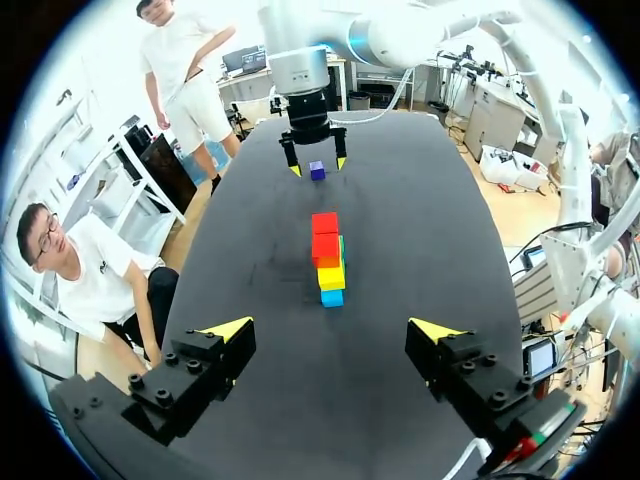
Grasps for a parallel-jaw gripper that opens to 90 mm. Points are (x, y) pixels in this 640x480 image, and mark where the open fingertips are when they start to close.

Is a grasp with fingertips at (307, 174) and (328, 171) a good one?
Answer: Yes

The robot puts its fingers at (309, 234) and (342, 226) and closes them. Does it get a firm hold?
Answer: Yes

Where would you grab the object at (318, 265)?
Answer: [[308, 255], [348, 250]]

